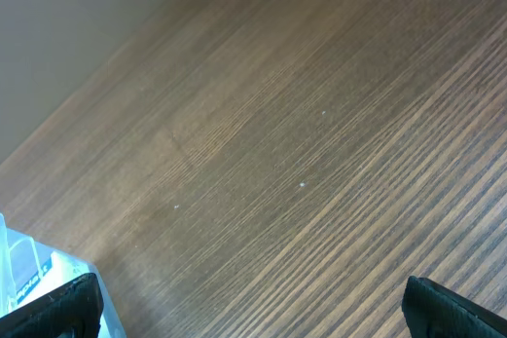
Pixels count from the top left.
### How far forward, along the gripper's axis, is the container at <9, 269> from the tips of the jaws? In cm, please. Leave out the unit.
8

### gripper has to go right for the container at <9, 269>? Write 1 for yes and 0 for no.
0

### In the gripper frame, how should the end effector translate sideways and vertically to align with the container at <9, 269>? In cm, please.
left: 16, down: 6

